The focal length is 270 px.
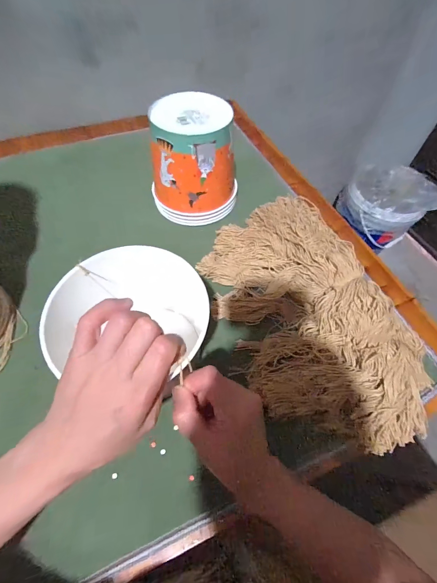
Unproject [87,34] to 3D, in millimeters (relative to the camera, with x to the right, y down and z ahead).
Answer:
(-270, -531, 568)

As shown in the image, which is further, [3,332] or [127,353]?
[3,332]

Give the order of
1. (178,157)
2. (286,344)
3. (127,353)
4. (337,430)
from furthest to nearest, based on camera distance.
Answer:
(178,157)
(286,344)
(337,430)
(127,353)

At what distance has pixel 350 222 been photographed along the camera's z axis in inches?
47.44

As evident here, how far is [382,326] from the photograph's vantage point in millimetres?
343

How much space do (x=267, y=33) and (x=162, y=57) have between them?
428mm

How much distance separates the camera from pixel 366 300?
0.354 m

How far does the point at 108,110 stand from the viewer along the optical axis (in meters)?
0.664

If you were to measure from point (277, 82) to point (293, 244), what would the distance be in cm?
86.3

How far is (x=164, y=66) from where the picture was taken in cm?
67.0

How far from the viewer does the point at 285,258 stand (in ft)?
1.375

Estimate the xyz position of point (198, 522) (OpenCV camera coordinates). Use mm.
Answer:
(-22, 255, 304)

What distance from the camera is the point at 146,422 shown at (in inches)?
8.48

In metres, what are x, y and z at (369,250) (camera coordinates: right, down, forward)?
(0.271, -0.073, 0.492)

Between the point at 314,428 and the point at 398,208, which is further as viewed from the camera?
the point at 398,208

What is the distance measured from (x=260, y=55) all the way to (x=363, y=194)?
60.7 cm

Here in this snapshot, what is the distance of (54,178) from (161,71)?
1.232ft

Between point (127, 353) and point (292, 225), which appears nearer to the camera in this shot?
point (127, 353)

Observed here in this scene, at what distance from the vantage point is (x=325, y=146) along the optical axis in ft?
3.637

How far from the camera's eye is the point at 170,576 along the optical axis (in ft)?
0.969

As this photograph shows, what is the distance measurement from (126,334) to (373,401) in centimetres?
29.1

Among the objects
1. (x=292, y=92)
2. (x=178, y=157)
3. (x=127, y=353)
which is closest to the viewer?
(x=127, y=353)

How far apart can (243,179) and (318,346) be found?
444 mm
